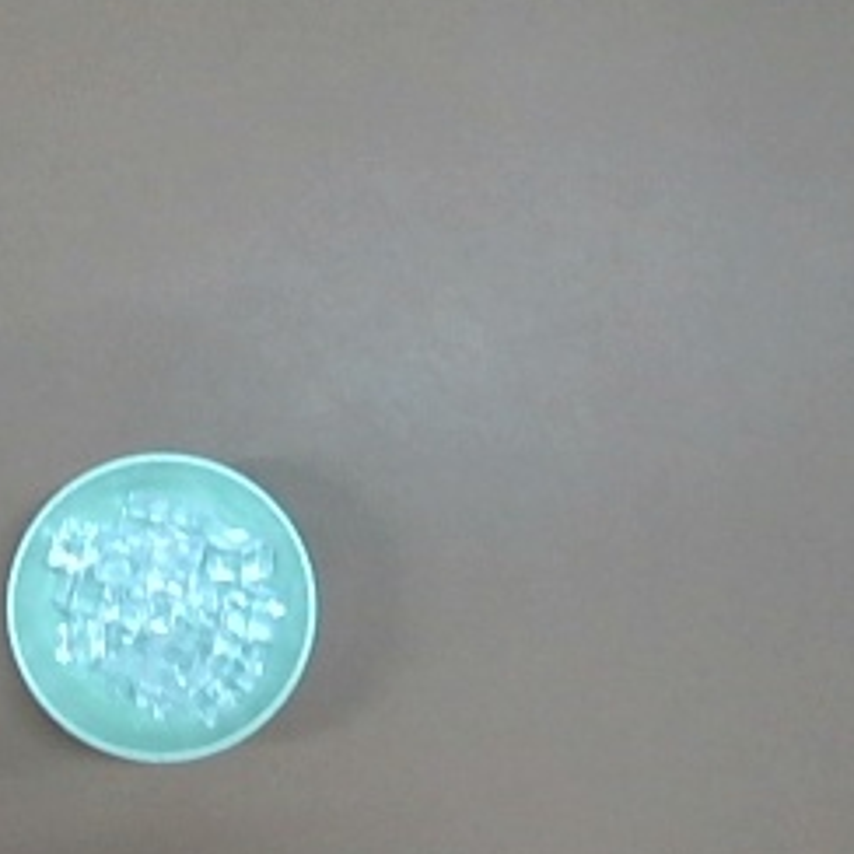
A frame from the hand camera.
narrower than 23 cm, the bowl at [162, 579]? yes
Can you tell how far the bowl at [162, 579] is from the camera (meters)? about 0.617 m
